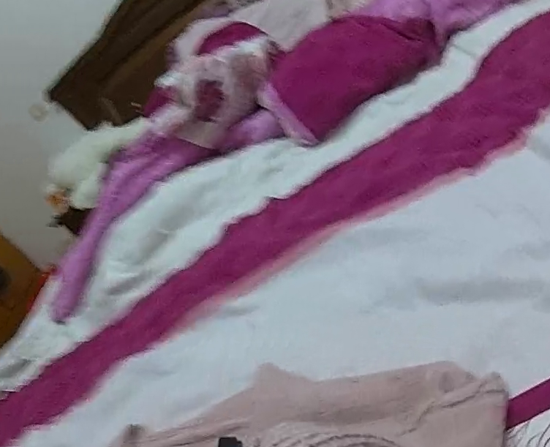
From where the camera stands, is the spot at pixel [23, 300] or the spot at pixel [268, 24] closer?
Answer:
spot at pixel [268, 24]
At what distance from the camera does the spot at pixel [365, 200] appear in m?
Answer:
0.41
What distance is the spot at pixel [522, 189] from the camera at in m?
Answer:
0.29
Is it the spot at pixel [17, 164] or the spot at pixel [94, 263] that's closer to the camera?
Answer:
spot at pixel [94, 263]
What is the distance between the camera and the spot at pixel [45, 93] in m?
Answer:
1.92
